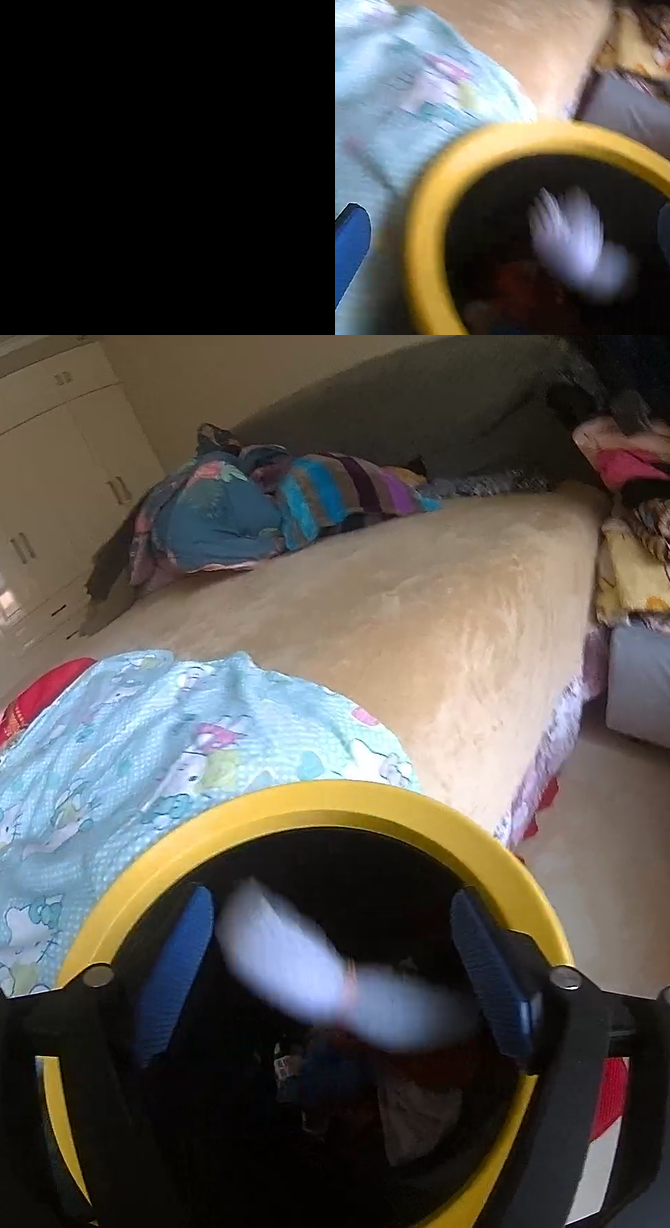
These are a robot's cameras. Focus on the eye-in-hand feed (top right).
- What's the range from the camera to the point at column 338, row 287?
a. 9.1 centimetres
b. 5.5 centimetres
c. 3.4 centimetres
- a. 9.1 centimetres
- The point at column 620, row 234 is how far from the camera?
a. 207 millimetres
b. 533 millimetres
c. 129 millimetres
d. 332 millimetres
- d. 332 millimetres
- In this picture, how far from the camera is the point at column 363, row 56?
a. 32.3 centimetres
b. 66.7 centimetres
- a. 32.3 centimetres
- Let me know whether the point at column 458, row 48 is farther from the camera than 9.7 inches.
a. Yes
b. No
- a. Yes
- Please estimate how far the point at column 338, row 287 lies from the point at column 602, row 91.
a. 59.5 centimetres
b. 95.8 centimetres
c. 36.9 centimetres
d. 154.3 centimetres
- b. 95.8 centimetres
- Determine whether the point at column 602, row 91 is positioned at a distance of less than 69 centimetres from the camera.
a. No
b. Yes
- a. No
